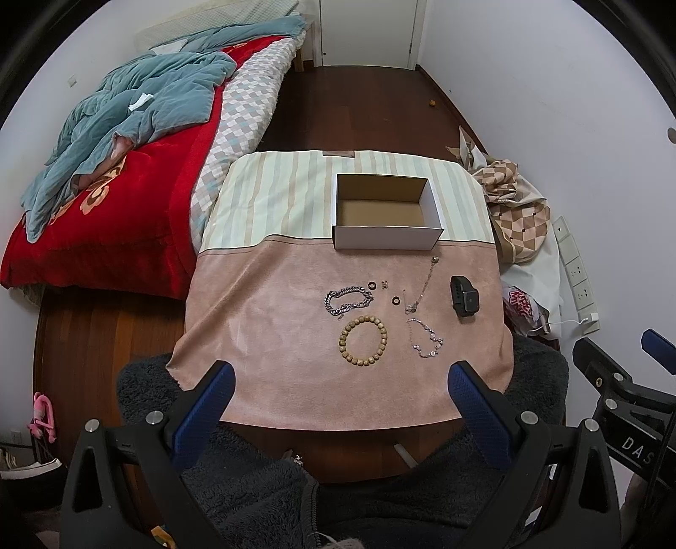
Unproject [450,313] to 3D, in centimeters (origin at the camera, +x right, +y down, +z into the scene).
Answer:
(18.7, 4.4, 41.1)

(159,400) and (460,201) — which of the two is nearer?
(159,400)

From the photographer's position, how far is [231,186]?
50.6cm

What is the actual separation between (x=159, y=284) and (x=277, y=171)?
0.443m

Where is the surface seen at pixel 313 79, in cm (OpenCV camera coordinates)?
(-21.4, -166.3, 158.0)

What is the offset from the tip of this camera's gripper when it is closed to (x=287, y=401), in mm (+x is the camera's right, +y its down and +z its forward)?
(-79, 137, 225)

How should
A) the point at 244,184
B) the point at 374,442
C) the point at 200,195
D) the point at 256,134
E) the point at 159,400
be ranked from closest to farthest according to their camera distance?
the point at 159,400, the point at 200,195, the point at 244,184, the point at 256,134, the point at 374,442

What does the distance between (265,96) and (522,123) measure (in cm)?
108.1

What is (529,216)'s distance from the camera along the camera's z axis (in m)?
0.735

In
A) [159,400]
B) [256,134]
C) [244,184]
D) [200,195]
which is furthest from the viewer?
[256,134]

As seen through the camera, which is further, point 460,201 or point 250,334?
point 460,201

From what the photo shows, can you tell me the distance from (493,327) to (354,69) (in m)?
2.356

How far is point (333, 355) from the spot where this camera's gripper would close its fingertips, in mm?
264

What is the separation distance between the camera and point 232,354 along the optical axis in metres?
0.379

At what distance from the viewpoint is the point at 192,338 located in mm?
372

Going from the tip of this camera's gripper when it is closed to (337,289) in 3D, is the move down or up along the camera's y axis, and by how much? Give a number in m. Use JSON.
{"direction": "up", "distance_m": 0.031}

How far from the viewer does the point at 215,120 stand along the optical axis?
573mm

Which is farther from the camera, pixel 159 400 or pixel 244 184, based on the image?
pixel 244 184

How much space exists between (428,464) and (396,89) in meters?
2.178

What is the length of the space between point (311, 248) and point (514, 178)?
838 millimetres

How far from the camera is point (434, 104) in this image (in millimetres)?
1405

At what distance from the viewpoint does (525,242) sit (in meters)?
0.723

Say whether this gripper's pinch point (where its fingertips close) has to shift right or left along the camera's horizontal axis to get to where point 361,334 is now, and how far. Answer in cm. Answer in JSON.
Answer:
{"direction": "right", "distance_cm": 3.4}

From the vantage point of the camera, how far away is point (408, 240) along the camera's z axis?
42.4cm

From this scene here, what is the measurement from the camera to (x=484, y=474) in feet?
0.810

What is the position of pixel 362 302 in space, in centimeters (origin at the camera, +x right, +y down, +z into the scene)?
(3.6, 2.5, 41.5)

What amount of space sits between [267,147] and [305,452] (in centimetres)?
140.6
